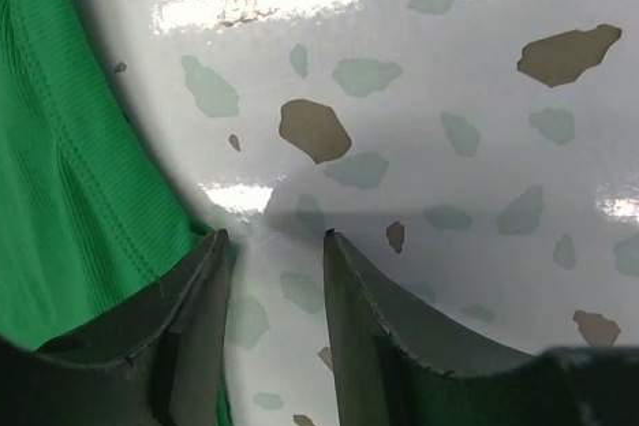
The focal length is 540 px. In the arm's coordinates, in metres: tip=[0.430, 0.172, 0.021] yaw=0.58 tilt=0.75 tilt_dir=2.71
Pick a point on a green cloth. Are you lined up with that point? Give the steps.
Green cloth: pixel (3, 205)
Spot straight below the gripper: (289, 234)
Error right in the picture: about -0.117 m
Error up in the picture: about -0.006 m, after correcting for the viewing angle (in raw pixels, the point is above the landing spot)
Picture right, in the arm's axes = (cos(yaw), sin(yaw)) = (cos(0.58), sin(0.58)) = (0.836, 0.548)
Picture up, in the arm's axes = (-sin(yaw), cos(yaw)) = (-0.548, 0.836)
Move = error right * picture right + error up * picture up = -0.117 * (0.836, 0.548) + (-0.006) * (-0.548, 0.836) = (-0.095, -0.069) m
Goal = tip + move = (0.430, 0.172) + (-0.095, -0.069) = (0.335, 0.103) m
Length of the move = sqrt((-0.095)^2 + (-0.069)^2) = 0.117 m
Lined up (within 0.02 m)? 0.117 >= 0.02, so no
